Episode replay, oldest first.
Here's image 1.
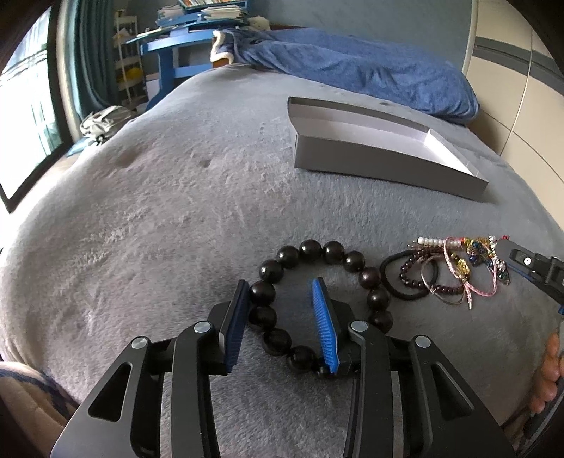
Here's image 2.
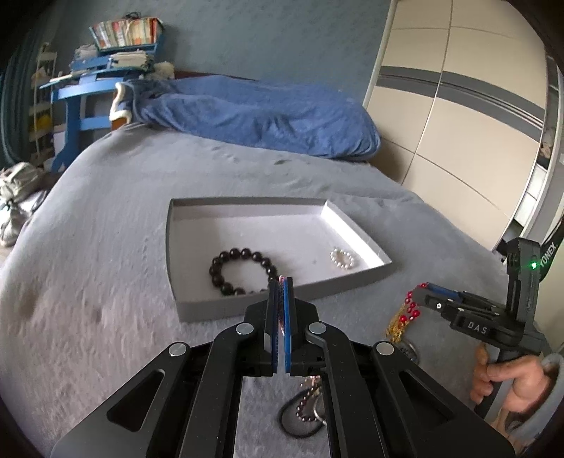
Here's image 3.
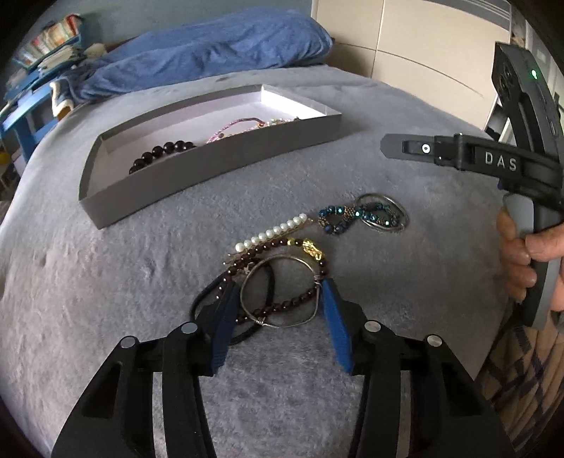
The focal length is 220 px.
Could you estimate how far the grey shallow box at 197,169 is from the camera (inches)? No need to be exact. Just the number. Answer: 7
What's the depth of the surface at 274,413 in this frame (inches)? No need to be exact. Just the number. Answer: 3
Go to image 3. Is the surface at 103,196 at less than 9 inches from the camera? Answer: yes
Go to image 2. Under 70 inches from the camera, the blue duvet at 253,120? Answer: yes
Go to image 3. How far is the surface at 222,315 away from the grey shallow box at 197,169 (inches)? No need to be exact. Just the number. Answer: 5
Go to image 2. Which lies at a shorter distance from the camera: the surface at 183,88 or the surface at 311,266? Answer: surface at 311,266
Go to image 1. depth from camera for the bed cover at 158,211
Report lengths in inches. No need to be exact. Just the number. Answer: 6
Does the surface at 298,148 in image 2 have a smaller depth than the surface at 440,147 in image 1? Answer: no
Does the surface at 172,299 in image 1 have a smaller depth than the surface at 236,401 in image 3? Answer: no
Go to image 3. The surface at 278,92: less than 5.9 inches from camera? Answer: no
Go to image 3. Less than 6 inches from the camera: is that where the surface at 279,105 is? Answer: no
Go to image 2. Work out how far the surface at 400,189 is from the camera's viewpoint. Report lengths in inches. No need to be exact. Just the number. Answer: 33
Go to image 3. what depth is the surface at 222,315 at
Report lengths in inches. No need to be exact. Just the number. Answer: 3
